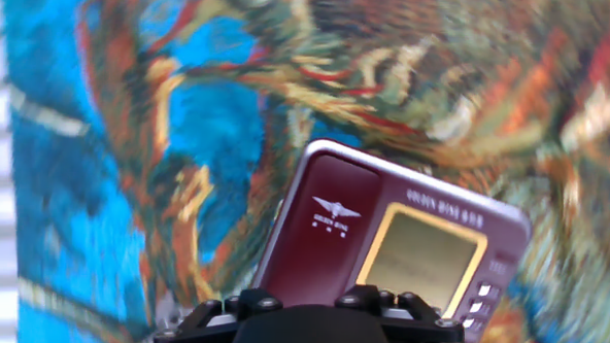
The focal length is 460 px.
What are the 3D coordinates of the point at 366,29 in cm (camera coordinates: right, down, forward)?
(5.0, -11.7, 38.2)

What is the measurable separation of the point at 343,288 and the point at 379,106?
0.490 ft

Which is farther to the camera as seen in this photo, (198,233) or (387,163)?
(198,233)

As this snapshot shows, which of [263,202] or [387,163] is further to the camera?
[263,202]

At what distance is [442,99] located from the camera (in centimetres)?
38.2

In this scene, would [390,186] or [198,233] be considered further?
[198,233]

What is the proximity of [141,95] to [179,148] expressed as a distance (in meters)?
0.052

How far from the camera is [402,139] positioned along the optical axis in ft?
1.247

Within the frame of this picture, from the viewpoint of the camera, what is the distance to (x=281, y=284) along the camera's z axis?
0.328 metres

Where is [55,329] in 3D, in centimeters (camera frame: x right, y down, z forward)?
(-19.4, 12.3, 36.5)

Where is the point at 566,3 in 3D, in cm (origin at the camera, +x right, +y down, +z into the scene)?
(21.9, -14.1, 38.8)

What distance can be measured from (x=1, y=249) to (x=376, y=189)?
0.293 m

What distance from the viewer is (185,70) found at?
37.4cm

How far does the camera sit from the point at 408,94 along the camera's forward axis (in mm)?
381

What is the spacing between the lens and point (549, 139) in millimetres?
385

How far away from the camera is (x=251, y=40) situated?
37.8 cm

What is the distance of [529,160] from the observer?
0.384 meters

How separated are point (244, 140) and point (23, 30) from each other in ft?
0.634

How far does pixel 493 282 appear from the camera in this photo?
1.060 ft

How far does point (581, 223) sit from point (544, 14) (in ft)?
0.578

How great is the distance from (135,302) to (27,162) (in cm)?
13.8
